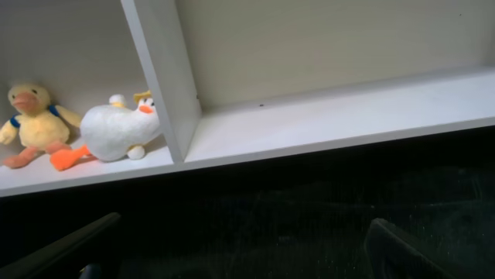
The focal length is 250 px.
Forward gap along the approach axis between gripper tips and the yellow plush duck seen at <39, 124>, in centimetres?
27.5 cm
The gripper needs to line up with the yellow plush duck seen at <39, 124>; what side-to-side move does that take, in centimetres?
32.6 cm left
How far are the pincers' tips from the white plush duck seen at <119, 129>, in centimetres?
28.2 cm
